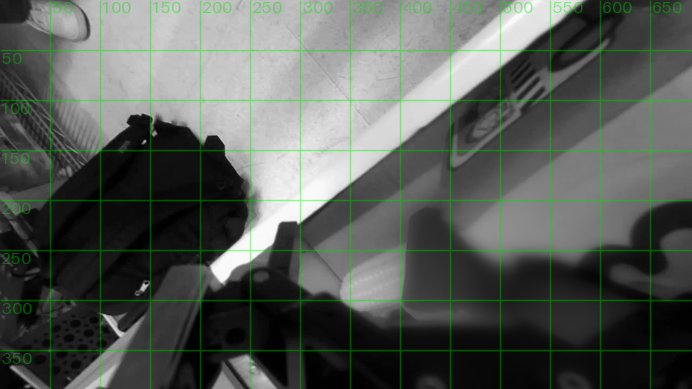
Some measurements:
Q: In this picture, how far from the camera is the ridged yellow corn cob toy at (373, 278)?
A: 23.4 cm
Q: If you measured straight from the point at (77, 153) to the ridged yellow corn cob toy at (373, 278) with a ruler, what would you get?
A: 123.8 cm
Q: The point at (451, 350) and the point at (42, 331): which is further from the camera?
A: the point at (42, 331)
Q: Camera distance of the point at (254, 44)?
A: 81.7 cm
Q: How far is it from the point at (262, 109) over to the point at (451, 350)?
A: 84.7 cm
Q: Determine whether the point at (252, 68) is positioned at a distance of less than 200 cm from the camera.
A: yes
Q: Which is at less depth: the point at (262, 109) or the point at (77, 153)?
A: the point at (262, 109)
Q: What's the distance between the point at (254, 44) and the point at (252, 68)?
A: 5.0 cm
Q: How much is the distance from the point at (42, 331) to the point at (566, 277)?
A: 118.3 cm
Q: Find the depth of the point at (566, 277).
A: 12.0 cm
